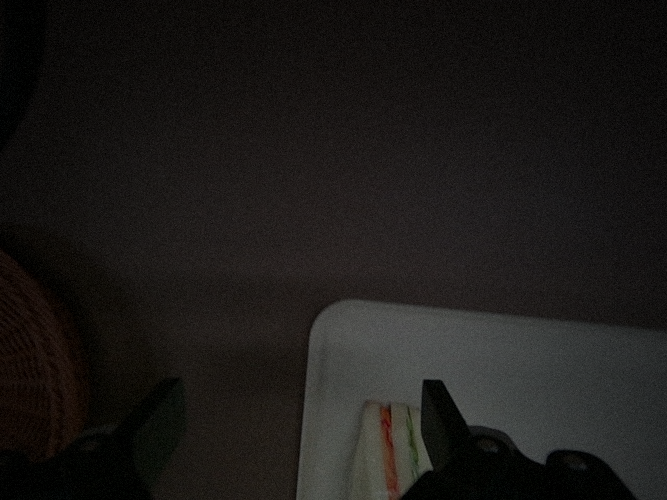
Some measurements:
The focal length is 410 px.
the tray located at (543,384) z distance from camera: 309 mm.
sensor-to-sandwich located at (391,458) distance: 294 mm.
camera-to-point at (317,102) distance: 320 mm.
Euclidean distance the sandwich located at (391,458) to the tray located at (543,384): 130 mm.
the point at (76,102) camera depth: 339 mm.
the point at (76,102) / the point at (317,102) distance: 205 mm.
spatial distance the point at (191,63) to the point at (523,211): 291 mm.
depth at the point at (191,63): 328 mm.
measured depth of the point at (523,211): 308 mm.
